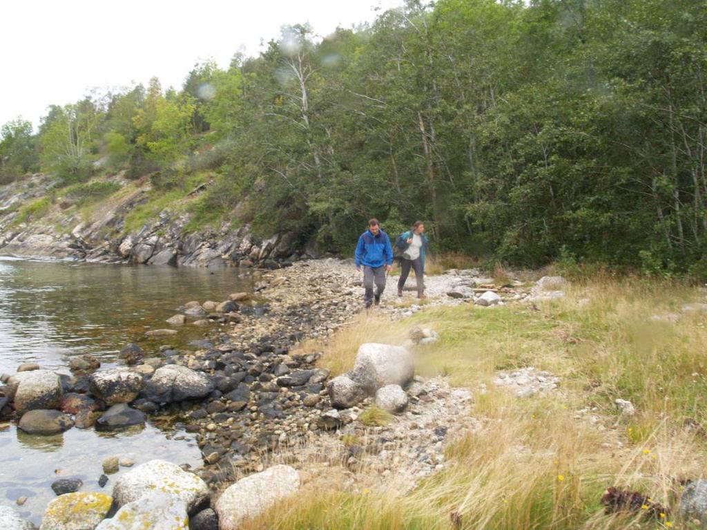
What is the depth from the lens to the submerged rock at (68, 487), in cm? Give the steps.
Edge pixels: (51, 488), (82, 481)
Physical span across the line of sight ≈ 38.4 cm
Span in the image = √((82 - 51)² + (488 - 481)²) = 32 px
Focal length ≈ 480 px
Distance from the camera = focal length × physical span / span in the image = 480 × 38.4 / 32 = 576.0 cm
